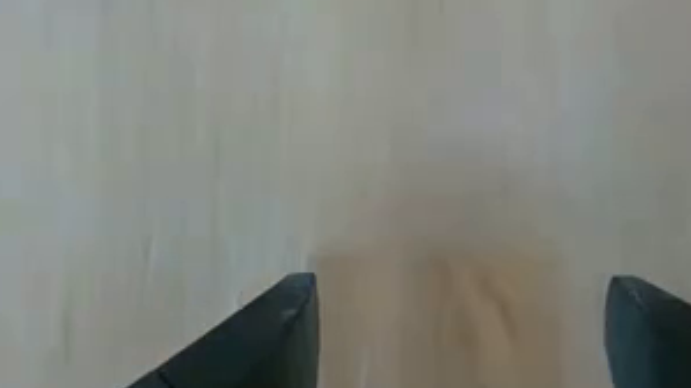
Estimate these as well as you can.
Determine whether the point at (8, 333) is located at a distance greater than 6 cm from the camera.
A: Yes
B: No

A: Yes

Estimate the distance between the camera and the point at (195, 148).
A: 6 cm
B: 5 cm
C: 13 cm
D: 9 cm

C: 13 cm

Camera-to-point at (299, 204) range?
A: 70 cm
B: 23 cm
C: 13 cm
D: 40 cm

C: 13 cm

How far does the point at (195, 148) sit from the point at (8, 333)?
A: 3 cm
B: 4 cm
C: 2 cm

B: 4 cm

